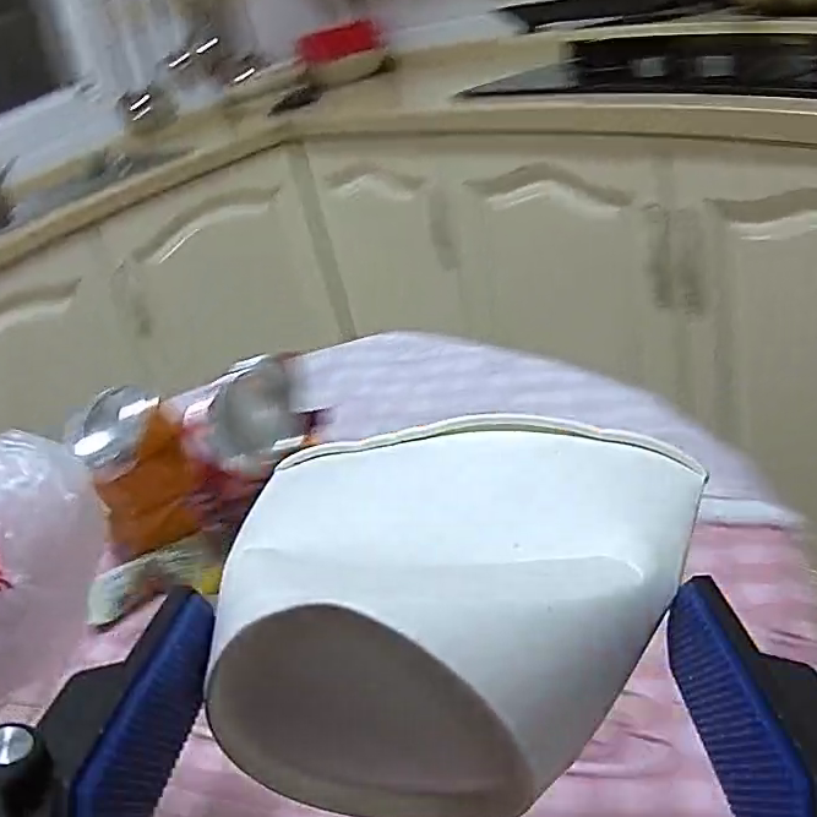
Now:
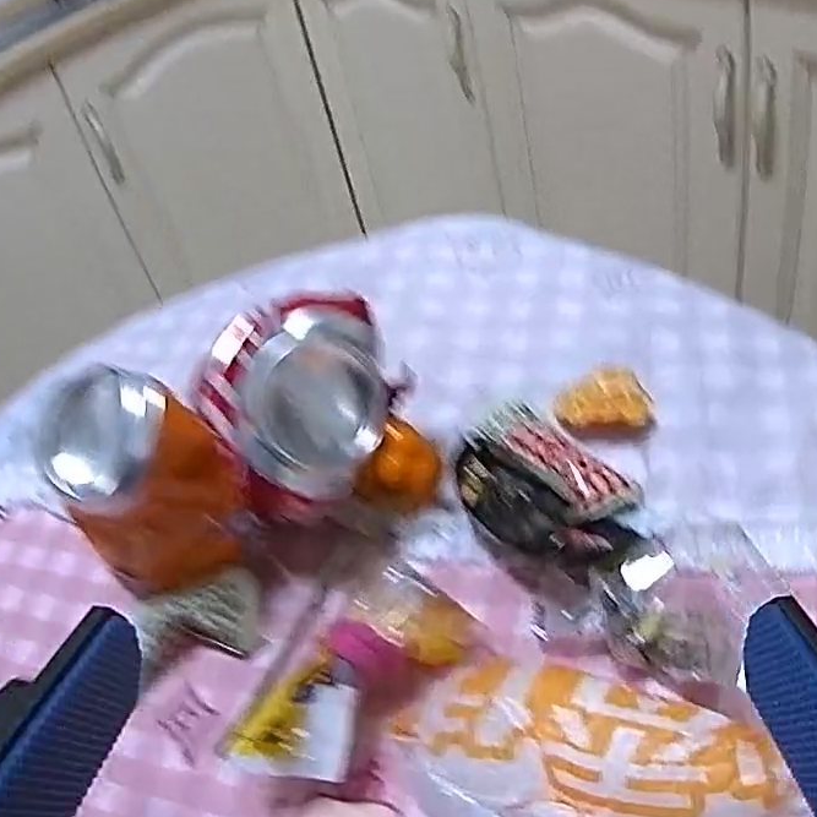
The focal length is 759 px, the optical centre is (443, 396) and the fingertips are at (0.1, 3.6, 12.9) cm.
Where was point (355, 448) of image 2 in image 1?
[277, 444]
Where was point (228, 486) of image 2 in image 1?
[191, 475]
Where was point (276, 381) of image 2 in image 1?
[226, 398]
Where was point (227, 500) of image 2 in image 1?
[190, 486]
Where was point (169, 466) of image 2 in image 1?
[151, 449]
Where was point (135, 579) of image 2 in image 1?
[126, 547]
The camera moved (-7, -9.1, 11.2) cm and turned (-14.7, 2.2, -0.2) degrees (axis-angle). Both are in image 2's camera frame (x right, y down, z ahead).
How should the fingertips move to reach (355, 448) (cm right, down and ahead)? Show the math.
Match in image 1: (277, 444)
Lens distortion: small
With the camera's turn undone = (277, 444) rotated by (14.7, -2.2, 0.2) degrees = (243, 246)
Parallax in y = 246 - 448 = -202 px
Pixels from centre = 246 - 396 = -150 px
Depth = (focal length * move down - pixels from centre * move ahead) / parallax = (759 * (-9.1) - (-150) * 11.2) / (-202) = (-6906.9 - (-1680)) / (-202) = -5226.9 / (-202) = 25.9 cm
Right of the camera = (x - centre x) * depth / focal length = (355 - 443) * 25.9 / 759 = -3.0 cm
Down from the camera = (y - centre y) * depth / focal length = (448 - 396) * 25.9 / 759 = 1.8 cm
From the fingertips = (right, down, depth) - fingertips = (-3.0, 1.8, 25.9) - (0.1, 3.6, 12.9) = (-3.1, -1.8, 13.0) cm
Would the fingertips close on that exact spot? no
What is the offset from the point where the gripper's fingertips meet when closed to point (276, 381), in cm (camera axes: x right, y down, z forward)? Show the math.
Match in image 1: (226, 398)
Lens distortion: small
With the camera's turn undone = (226, 398) rotated by (14.7, -2.2, 0.2) degrees = (186, 197)
Parallax in y = 197 - 381 = -184 px
Pixels from centre = 197 - 396 = -199 px
Depth = (focal length * move down - pixels from centre * move ahead) / parallax = (759 * (-9.1) - (-199) * 11.2) / (-184) = (-6906.9 - (-2228.8)) / (-184) = -4678.1 / (-184) = 25.4 cm
Right of the camera = (x - centre x) * depth / focal length = (276 - 443) * 25.4 / 759 = -5.6 cm
Down from the camera = (y - centre y) * depth / focal length = (381 - 396) * 25.4 / 759 = -0.5 cm
From the fingertips = (right, down, depth) - fingertips = (-5.6, -0.5, 25.4) - (0.1, 3.6, 12.9) = (-5.7, -4.1, 12.5) cm
Would the fingertips close on that exact spot? no
